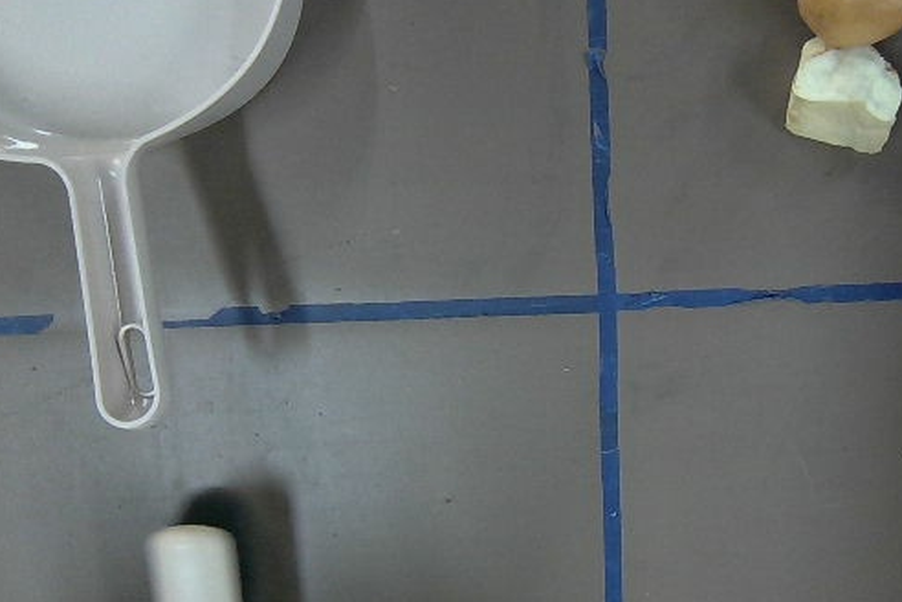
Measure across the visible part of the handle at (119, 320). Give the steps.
True size ≈ 12.8 cm
Endpoints: (95, 156), (136, 426)
Size in pixels = √((136 - 95)² + (426 - 156)²) = 273 px
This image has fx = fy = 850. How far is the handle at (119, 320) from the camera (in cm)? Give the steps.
Distance = focal length · true size / size in pixels = 850 · 12.8 / 273 = 39.9 cm
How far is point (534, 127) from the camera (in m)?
0.457
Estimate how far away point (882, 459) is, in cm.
49.2
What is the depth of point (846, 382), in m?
0.484
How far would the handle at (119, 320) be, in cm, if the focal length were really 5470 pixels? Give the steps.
Distance = focal length · true size / size in pixels = 5470 · 12.8 / 273 = 256.5 cm
